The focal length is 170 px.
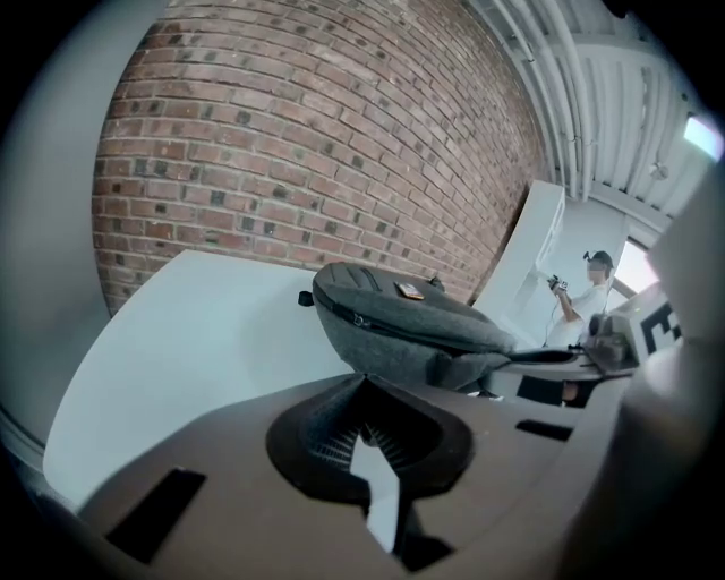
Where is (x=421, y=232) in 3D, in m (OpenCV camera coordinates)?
(0.280, -0.268, 0.749)

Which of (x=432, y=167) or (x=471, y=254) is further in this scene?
(x=471, y=254)

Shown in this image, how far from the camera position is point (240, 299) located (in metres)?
0.334

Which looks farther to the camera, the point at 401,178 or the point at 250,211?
the point at 401,178

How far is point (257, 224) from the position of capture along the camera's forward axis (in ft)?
1.502

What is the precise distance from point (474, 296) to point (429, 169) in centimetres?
121.0

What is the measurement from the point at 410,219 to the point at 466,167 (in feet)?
1.395

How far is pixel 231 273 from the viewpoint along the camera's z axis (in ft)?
1.299

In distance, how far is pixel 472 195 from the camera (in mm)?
766

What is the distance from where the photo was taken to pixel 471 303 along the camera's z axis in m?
1.425

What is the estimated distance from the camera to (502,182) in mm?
815

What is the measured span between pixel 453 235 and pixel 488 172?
0.445 m

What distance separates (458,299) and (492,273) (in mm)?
429

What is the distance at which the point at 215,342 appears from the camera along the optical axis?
8.60 inches

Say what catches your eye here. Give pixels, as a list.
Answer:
- person (589, 296)

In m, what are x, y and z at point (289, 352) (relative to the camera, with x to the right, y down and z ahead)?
(-0.126, 0.109, 0.275)

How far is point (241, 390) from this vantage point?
0.181 metres

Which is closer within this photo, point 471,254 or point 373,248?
point 373,248
